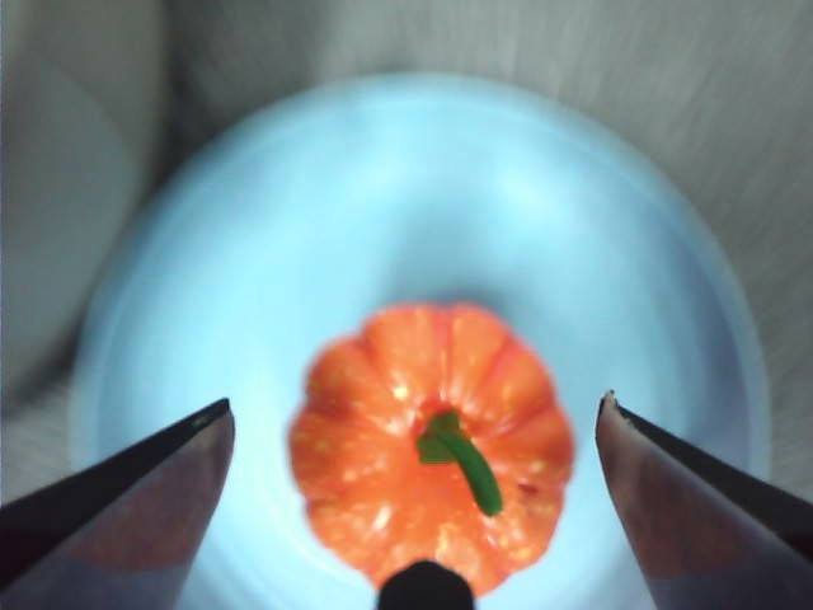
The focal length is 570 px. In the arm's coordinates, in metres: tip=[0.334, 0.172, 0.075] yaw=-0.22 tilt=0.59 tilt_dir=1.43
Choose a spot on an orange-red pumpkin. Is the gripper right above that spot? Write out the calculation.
Orange-red pumpkin: at (432, 464)
Spot straight below the gripper: (416, 414)
Error right in the image: about 0.005 m
Error up in the image: about -0.011 m
Image right, in the arm's axes = (cos(yaw), sin(yaw)) = (cos(-0.22), sin(-0.22)) = (0.976, -0.218)
Image up, in the arm's axes = (-sin(yaw), cos(yaw)) = (0.218, 0.976)
Move = error right * image right + error up * image up = 0.005 * (0.976, -0.218) + (-0.011) * (0.218, 0.976) = (0.002, -0.012) m
Goal = tip + move = (0.334, 0.172) + (0.002, -0.012) = (0.336, 0.160) m
Length of the move = sqrt(0.002^2 + (-0.012)^2) = 0.012 m
Lined up (within 0.02 m)? 0.012 < 0.02, so yes
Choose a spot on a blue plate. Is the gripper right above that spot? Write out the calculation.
Blue plate: at (419, 191)
Spot straight below the gripper: (416, 414)
Error right in the image: about -0.002 m
Error up in the image: about 0.079 m
Image right, in the arm's axes = (cos(yaw), sin(yaw)) = (cos(-0.22), sin(-0.22)) = (0.976, -0.218)
Image up, in the arm's axes = (-sin(yaw), cos(yaw)) = (0.218, 0.976)
Move = error right * image right + error up * image up = -0.002 * (0.976, -0.218) + 0.079 * (0.218, 0.976) = (0.015, 0.078) m
Goal = tip + move = (0.334, 0.172) + (0.015, 0.078) = (0.349, 0.250) m
Length of the move = sqrt(0.015^2 + 0.078^2) = 0.079 m
Lined up (within 0.02 m)? 0.079 >= 0.02, so no
